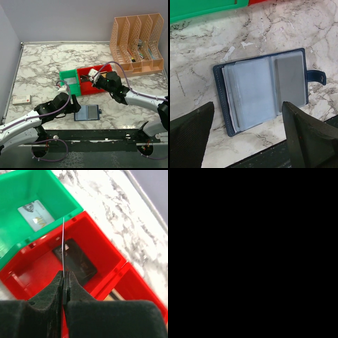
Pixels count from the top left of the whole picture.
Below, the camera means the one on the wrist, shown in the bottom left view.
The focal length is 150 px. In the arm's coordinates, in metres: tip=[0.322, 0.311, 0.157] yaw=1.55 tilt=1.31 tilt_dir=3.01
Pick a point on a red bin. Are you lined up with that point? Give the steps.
Red bin: at (98, 245)
Spot straight below the gripper: (38, 295)
Offset right in the image ≈ 0.094 m
Offset up in the image ≈ 0.087 m
Image right, in the arm's axes = (cos(yaw), sin(yaw)) = (cos(1.55), sin(1.55)) = (0.021, 1.000)
Image up, in the arm's axes = (-sin(yaw), cos(yaw)) = (-1.000, 0.021)
Move = offset right × image right + offset up × image up = 0.094 × (0.021, 1.000) + 0.087 × (-1.000, 0.021) = (-0.085, 0.096) m
New position = tip + move = (0.322, 0.311) + (-0.085, 0.096) = (0.237, 0.407) m
Distance to move = √((-0.085)² + 0.096²) = 0.128 m
Lined up (within 0.02 m)? 0.128 ≥ 0.02, so no
